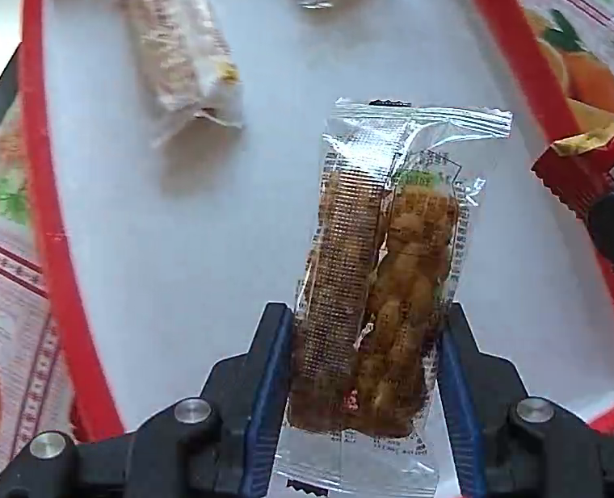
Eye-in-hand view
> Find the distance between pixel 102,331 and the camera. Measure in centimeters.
16.6 centimeters
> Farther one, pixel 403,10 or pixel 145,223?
pixel 403,10
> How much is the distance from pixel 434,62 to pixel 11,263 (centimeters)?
20.0 centimeters
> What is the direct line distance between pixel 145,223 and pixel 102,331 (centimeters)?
4.3 centimeters
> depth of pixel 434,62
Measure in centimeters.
20.3 centimeters
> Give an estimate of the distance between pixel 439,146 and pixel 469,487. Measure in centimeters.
7.5 centimeters
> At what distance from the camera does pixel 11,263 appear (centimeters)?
17.8 centimeters
